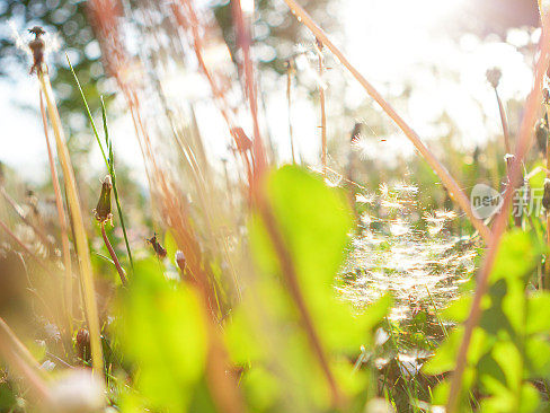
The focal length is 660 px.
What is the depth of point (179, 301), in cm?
21.9
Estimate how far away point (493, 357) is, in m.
0.329
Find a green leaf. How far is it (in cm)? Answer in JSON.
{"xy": [165, 340], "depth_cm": 22.5}
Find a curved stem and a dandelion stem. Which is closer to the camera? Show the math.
Curved stem: pixel (493, 245), depth ≈ 27.3 cm
Dandelion stem: pixel (76, 225), depth ≈ 35.7 cm
Compare the depths: 27.3 < 35.7
Closer: curved stem
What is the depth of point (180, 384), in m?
0.230
